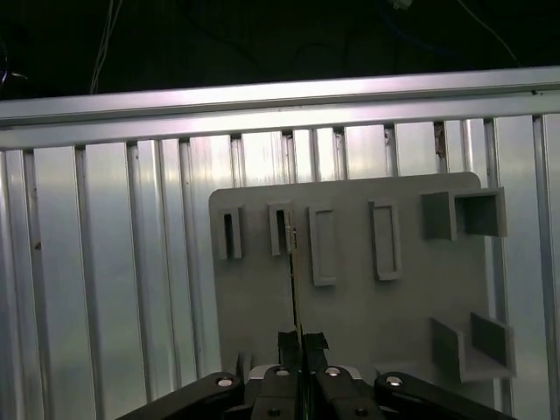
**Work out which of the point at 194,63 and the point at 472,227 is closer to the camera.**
point at 472,227

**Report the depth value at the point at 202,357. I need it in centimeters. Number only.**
26.8

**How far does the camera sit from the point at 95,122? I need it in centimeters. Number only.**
27.2

